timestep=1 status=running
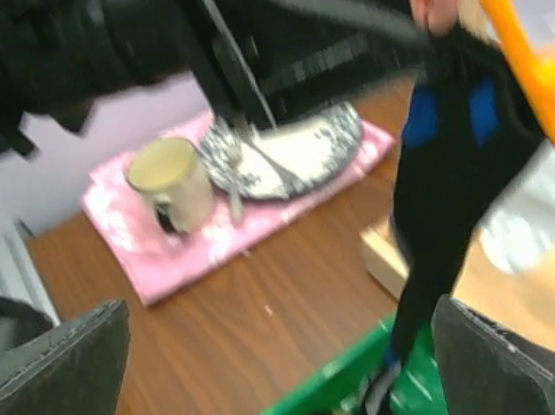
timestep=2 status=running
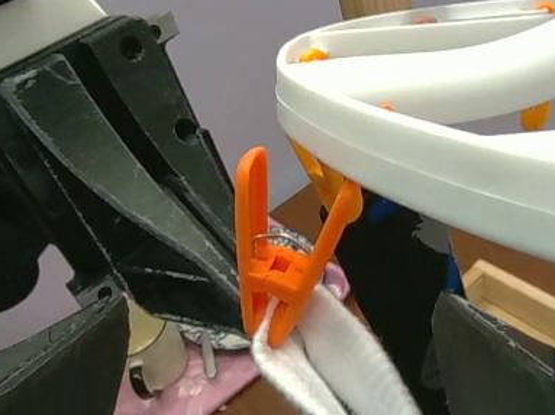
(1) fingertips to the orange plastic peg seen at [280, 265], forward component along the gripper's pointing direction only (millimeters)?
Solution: 10 mm
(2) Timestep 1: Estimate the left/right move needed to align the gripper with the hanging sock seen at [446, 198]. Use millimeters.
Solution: 84 mm to the right
